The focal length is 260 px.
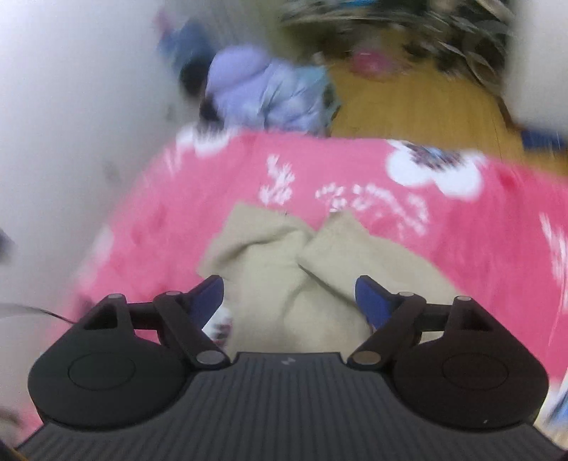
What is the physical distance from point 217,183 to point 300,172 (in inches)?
5.54

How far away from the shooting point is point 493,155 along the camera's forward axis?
1.037 meters

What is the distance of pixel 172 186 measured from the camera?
443 millimetres

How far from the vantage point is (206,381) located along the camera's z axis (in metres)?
0.046

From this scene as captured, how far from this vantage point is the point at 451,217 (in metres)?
0.341

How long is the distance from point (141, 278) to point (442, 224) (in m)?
0.455

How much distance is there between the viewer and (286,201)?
39.0 centimetres

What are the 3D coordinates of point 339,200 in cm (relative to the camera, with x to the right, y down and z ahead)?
(7.5, -2.1, 37.6)

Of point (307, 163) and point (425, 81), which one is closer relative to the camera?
point (307, 163)

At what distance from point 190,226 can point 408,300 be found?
362mm

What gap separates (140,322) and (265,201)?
330mm

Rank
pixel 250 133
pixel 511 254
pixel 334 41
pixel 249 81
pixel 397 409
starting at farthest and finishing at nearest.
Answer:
1. pixel 334 41
2. pixel 249 81
3. pixel 250 133
4. pixel 511 254
5. pixel 397 409

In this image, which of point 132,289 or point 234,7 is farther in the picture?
point 234,7

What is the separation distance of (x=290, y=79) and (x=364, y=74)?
1.024 m

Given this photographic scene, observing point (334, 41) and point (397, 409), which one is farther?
point (334, 41)

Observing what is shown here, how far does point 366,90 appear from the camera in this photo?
1435 mm

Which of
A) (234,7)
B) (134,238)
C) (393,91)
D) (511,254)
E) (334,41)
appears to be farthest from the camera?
(334,41)

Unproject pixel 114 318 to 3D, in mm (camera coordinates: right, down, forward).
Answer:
(-60, 36, 72)

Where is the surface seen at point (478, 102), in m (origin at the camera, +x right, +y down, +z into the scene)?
(1.245, -0.736, 1.276)

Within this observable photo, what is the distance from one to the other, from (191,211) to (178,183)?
7.5 centimetres

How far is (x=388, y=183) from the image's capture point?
38.6 cm

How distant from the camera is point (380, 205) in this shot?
1.198 ft

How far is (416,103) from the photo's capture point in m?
1.315
